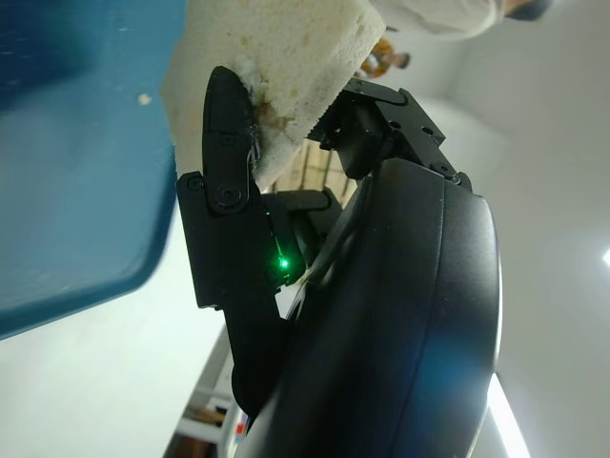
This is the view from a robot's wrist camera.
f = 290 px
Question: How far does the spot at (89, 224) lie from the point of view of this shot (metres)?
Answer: 0.180 m.

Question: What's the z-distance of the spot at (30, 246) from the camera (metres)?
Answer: 0.151 m.

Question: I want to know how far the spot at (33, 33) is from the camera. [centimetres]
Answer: 11.3 cm.

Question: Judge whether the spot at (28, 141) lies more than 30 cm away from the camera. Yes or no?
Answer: No.

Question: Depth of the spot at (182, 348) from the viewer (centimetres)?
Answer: 39.4 cm.

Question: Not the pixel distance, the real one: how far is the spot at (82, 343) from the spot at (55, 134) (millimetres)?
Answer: 157 mm.

